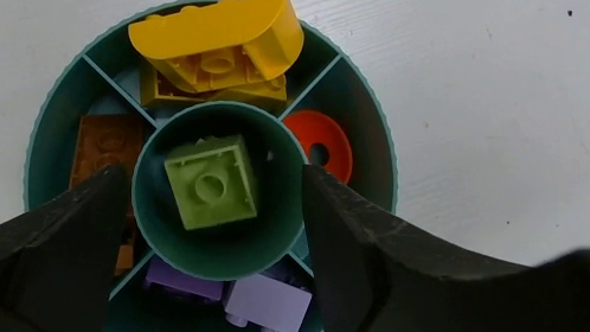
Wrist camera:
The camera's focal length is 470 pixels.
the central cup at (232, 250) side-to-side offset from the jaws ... right: 7 millimetres
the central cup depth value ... 176 millimetres
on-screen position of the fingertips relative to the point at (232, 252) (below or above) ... above
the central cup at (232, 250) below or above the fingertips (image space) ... below
